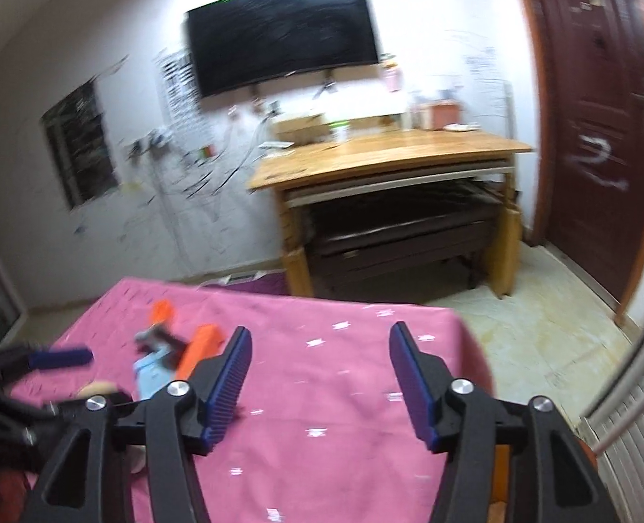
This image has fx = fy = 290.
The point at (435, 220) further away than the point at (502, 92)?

nope

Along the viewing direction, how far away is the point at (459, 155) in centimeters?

91.1

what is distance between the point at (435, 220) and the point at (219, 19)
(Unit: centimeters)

144.1

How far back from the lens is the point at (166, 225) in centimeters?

163.1

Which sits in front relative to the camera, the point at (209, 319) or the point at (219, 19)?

point at (209, 319)

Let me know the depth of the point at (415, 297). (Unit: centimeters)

139.3

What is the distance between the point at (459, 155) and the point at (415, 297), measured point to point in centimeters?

73.6

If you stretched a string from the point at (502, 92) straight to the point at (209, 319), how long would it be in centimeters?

199.5

